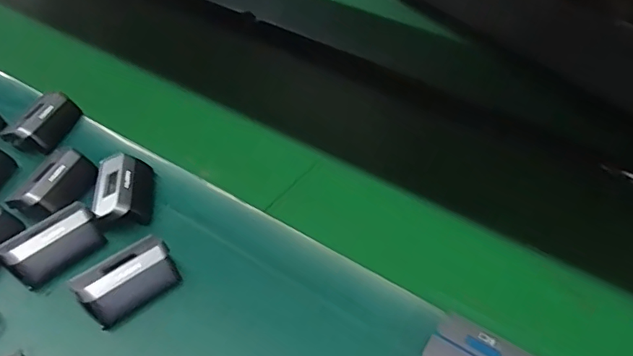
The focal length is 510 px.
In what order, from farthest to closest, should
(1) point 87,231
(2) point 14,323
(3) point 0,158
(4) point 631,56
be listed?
(4) point 631,56 → (3) point 0,158 → (1) point 87,231 → (2) point 14,323

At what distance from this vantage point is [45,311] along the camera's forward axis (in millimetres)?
392

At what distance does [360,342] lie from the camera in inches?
15.60

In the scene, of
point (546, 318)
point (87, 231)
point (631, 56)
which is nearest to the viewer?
point (87, 231)

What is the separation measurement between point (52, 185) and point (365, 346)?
30.7 centimetres

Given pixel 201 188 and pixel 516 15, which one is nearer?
pixel 201 188

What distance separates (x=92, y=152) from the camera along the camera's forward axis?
1.866ft

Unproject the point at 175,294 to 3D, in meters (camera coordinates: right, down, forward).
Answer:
(-0.112, 0.093, 0.410)

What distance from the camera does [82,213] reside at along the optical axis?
430mm

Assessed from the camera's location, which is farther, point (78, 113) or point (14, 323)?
point (78, 113)

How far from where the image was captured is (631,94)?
77.0cm

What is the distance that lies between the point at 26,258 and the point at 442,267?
95.5 centimetres

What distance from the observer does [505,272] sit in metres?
1.065

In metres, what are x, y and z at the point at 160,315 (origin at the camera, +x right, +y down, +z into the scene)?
(-0.121, 0.107, 0.398)

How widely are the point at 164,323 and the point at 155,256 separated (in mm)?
52

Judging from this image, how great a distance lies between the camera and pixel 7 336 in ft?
1.245

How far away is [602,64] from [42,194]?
78.4 centimetres

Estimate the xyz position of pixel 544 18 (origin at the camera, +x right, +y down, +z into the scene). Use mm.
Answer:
(359, -251, 808)

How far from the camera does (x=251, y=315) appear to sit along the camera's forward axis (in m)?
0.411

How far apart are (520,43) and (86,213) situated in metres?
0.723

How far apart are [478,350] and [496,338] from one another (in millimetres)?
18

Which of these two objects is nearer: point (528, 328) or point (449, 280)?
point (528, 328)

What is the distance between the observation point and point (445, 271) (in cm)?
117.8
